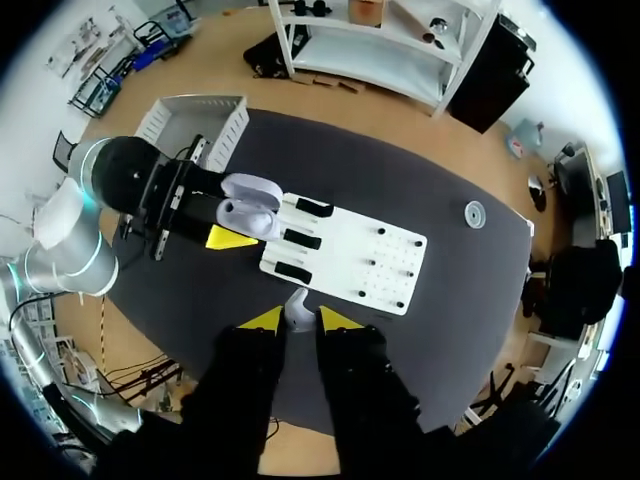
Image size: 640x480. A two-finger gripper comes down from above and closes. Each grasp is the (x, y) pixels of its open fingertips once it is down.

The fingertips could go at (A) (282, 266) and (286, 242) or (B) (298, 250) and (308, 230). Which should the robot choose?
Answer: B

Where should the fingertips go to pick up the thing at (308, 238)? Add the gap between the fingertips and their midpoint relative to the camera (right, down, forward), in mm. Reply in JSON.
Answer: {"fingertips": [[299, 251], [307, 230]], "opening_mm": 41, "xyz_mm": [-8, 14, 387]}

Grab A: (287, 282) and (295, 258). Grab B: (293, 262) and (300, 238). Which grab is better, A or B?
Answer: A

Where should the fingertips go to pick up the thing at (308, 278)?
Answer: [[291, 282], [299, 261]]

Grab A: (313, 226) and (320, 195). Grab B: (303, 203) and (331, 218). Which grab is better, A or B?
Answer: A

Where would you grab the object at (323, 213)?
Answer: [[311, 221], [318, 199]]

